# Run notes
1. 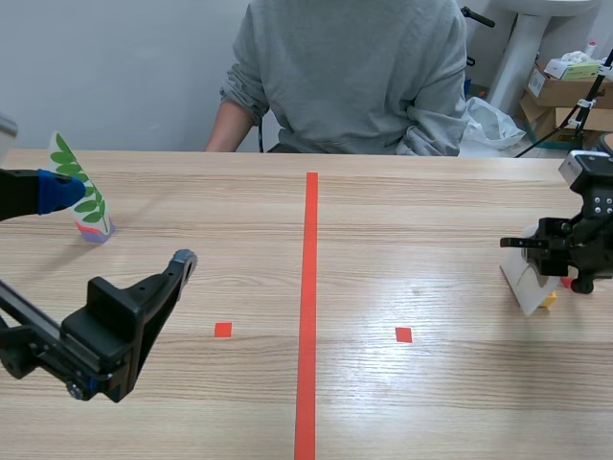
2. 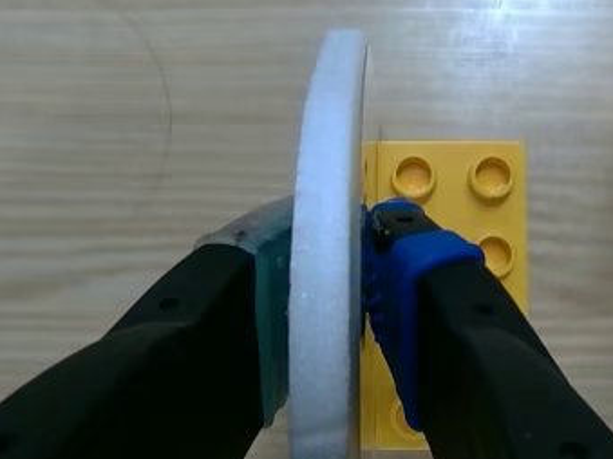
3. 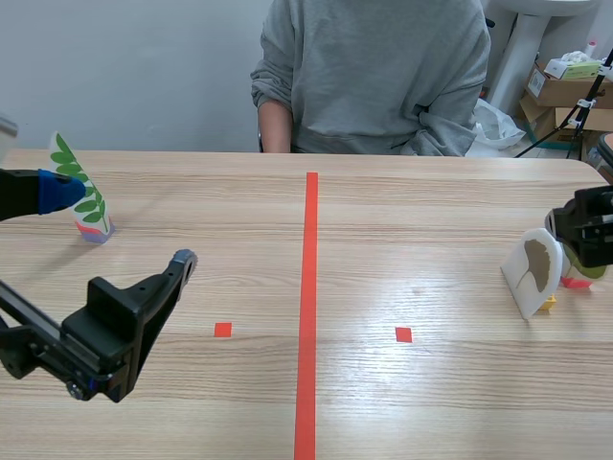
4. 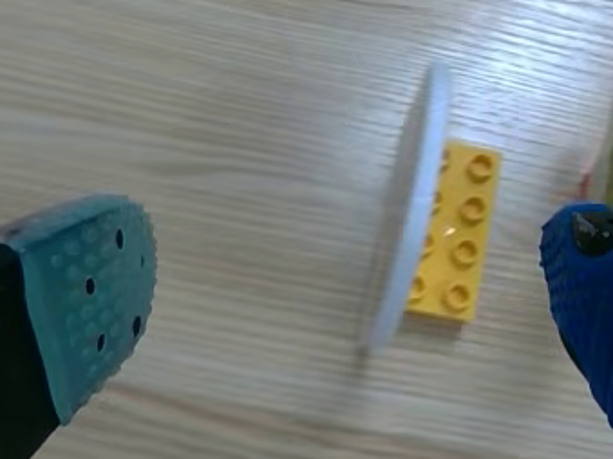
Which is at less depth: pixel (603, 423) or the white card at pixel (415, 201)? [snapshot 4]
the white card at pixel (415, 201)
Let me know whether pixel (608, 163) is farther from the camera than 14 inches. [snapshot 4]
no
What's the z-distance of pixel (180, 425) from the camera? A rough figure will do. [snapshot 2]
3 inches
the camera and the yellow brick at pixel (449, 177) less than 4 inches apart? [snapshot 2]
no
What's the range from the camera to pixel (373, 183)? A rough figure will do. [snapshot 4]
11 inches
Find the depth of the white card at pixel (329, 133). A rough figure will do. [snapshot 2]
3 inches
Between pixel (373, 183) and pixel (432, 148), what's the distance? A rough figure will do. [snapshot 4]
4 inches
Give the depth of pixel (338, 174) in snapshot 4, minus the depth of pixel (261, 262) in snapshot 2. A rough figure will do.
7 inches
